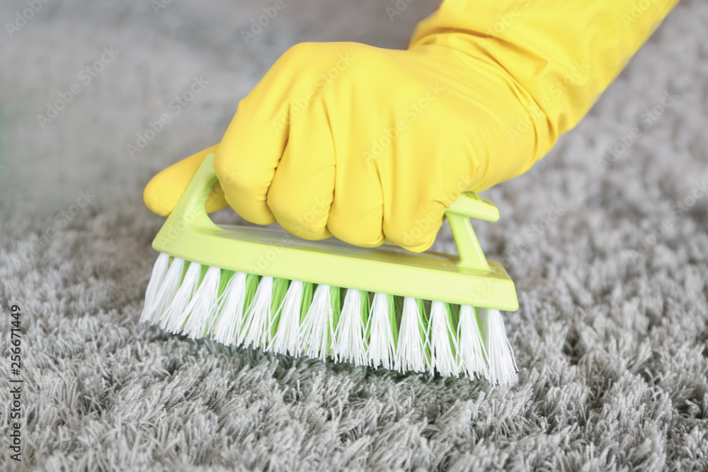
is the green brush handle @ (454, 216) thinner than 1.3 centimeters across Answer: No
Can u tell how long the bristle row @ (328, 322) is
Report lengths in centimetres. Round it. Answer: About 15 centimeters
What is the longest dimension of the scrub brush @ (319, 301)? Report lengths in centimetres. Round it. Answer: About 14 centimeters
